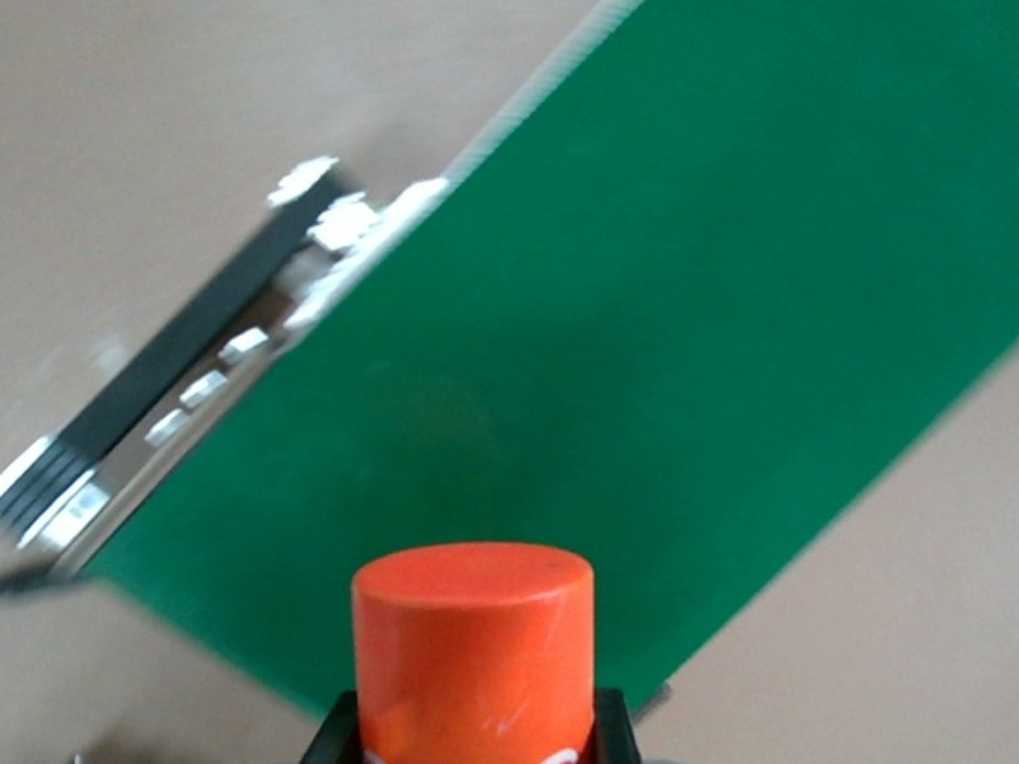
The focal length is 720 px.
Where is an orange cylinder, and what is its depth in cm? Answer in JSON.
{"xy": [474, 632], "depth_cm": 11.5}
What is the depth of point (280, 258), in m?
0.190
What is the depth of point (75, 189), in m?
0.213
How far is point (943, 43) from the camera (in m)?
0.178
